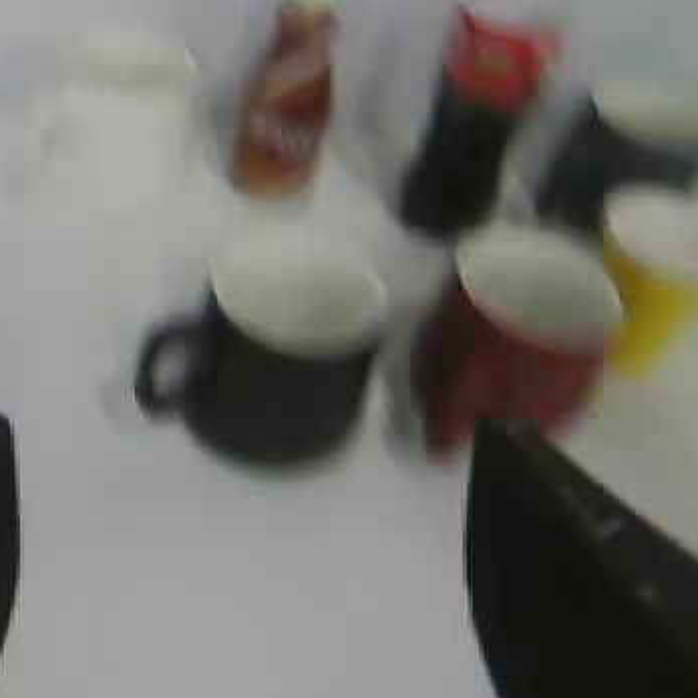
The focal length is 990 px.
forward gripper travel left to the black cup at (x=278, y=349) (millimetres): 260
the black cup at (x=278, y=349) L-R distance from jaws (millimetres; positive means right): +21
